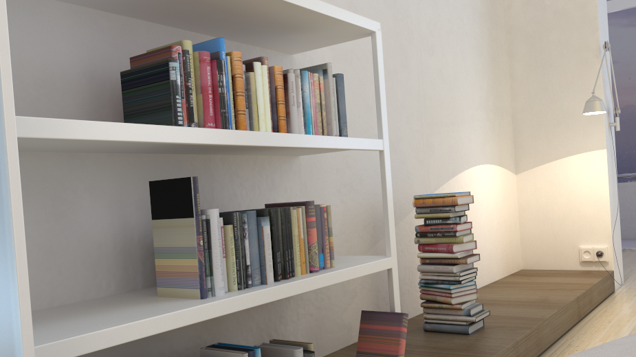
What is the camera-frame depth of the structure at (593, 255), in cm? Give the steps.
Edge pixels: (579, 254), (607, 253)
Actual span across the line of sight: about 22.0 cm
Apparent span = sqrt((607 - 579)^2 + (254 - 253)^2) = 28 px
Focal length: about 610 px
Depth = focal length * actual span / apparent span = 610 * 22.0 / 28 = 479.3 cm
